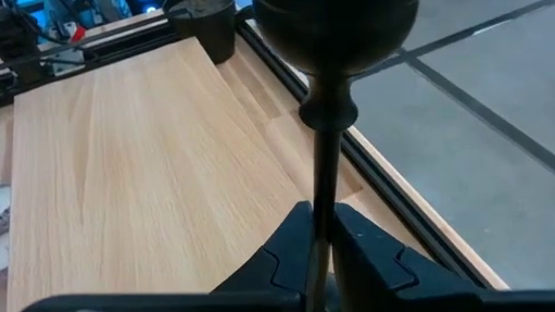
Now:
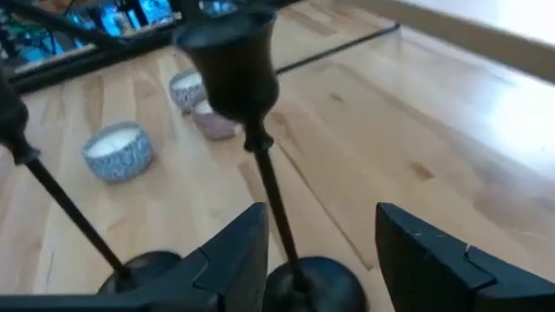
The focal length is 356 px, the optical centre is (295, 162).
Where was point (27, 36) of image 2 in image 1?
out of view
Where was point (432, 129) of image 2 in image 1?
hidden
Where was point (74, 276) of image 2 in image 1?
out of view
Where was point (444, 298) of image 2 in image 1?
on the gripper
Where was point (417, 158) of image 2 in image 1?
out of view
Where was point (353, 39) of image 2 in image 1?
hidden
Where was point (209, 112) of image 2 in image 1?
out of view
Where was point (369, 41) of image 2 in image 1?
hidden
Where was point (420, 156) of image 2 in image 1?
out of view
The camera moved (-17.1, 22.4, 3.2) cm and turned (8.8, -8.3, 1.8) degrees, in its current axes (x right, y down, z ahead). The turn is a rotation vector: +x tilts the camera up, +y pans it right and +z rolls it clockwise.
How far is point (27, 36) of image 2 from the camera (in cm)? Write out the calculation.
Match in image 1: out of view, so can't triangulate
Estimated depth ≈ 143.7 cm
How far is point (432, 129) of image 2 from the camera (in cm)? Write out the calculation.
Match in image 1: hidden, so can't triangulate
Estimated depth ≈ 31.1 cm
